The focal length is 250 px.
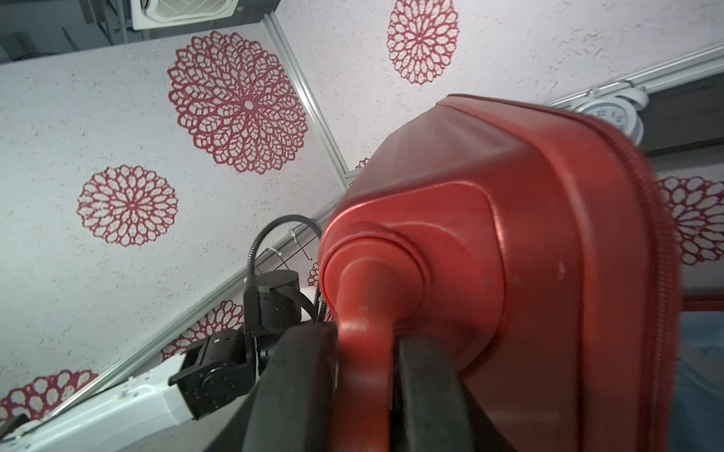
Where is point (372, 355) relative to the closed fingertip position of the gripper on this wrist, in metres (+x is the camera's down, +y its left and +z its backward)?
(-0.016, -0.003, 0.024)

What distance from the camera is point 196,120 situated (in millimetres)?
666

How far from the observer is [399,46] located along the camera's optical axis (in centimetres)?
57.9

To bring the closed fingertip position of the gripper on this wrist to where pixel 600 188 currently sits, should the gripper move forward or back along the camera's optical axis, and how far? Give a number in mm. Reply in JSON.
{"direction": "back", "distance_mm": 17}

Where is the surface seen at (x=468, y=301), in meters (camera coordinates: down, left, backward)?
(0.028, -0.042, -0.097)

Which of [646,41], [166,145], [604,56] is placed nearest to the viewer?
[646,41]

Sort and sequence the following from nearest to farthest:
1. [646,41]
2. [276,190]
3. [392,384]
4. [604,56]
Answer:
[392,384]
[646,41]
[604,56]
[276,190]

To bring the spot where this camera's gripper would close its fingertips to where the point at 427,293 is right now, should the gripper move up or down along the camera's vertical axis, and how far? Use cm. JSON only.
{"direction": "up", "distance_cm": 2.5}

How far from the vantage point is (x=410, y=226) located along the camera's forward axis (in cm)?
9.3

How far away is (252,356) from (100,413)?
0.525ft

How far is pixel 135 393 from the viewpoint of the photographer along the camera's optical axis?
0.944ft

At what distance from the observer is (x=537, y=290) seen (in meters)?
0.09

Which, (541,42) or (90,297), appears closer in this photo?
(541,42)

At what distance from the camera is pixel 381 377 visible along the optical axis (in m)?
0.07

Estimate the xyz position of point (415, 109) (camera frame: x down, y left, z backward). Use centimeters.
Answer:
(-26.3, -14.3, -63.6)

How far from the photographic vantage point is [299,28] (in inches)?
28.59

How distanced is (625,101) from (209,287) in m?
0.90

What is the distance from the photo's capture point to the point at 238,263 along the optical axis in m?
0.72

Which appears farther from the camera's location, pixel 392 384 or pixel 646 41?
pixel 646 41

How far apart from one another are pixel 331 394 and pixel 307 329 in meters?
0.02

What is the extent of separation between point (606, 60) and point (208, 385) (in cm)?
70.0

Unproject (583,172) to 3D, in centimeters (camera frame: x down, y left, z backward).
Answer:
(-1.5, -7.1, -8.0)

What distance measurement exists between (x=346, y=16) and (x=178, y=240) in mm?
665

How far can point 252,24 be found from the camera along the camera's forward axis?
75.9 cm

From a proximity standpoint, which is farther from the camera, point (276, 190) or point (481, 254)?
point (276, 190)

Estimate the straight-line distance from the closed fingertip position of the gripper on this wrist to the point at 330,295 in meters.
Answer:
0.03

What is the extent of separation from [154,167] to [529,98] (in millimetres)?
833
